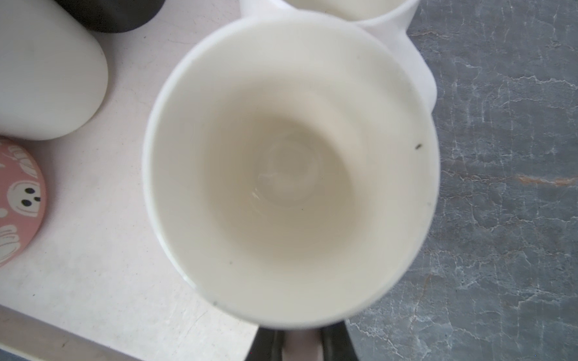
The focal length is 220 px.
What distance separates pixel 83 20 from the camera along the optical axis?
15.3 centimetres

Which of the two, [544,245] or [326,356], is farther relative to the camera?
[544,245]

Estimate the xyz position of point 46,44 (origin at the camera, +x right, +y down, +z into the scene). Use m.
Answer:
(-0.124, -0.066, 0.120)

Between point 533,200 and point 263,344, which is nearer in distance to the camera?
point 263,344

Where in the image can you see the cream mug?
(292, 163)

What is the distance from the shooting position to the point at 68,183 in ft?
0.521

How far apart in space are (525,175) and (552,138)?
0.141 feet

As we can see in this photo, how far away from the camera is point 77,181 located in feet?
0.522

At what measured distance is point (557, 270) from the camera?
0.169 meters

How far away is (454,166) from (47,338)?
0.305 meters

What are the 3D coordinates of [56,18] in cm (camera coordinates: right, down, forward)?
(-12.6, -8.3, 12.6)

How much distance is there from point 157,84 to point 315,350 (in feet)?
0.598

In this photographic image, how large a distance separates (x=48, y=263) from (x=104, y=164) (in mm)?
68

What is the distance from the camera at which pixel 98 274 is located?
15.6cm

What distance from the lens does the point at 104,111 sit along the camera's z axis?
0.163m

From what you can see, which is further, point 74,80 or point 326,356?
point 74,80

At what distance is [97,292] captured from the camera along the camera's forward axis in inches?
6.11

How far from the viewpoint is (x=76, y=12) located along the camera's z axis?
0.146m
